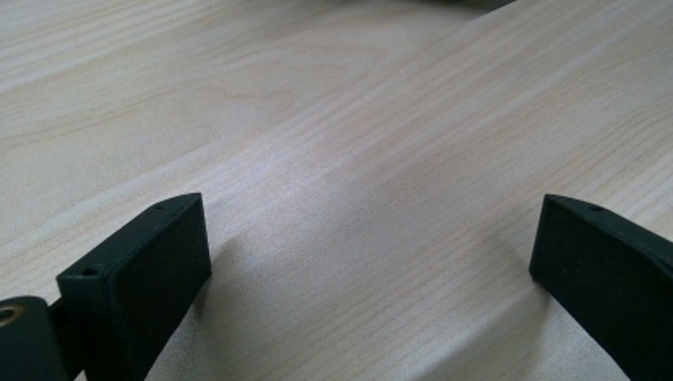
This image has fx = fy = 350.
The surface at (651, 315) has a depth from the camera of 2.8 in.
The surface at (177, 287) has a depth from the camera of 3.4 in.
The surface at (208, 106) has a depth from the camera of 6.7 in.
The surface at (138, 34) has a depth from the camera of 7.6 in.
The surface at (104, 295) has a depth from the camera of 2.6 in.
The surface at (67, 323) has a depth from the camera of 2.6 in.
